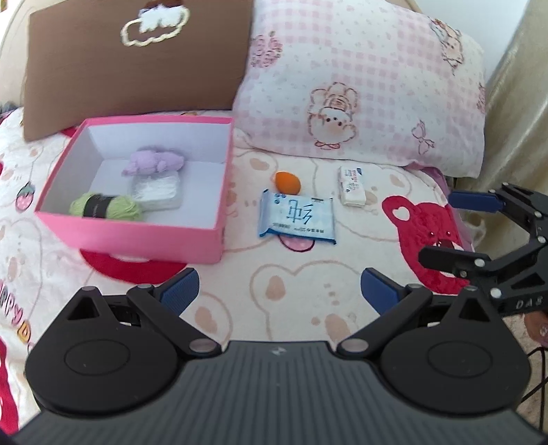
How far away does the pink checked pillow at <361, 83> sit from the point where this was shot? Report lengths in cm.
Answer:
44 cm
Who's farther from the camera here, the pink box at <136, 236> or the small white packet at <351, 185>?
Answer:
The small white packet
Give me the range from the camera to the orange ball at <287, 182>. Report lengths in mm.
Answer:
432 mm
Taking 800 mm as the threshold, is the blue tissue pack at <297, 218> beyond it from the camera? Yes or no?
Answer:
No
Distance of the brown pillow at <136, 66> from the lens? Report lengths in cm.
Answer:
41 cm
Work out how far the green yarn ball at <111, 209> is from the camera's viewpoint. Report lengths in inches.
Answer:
12 in
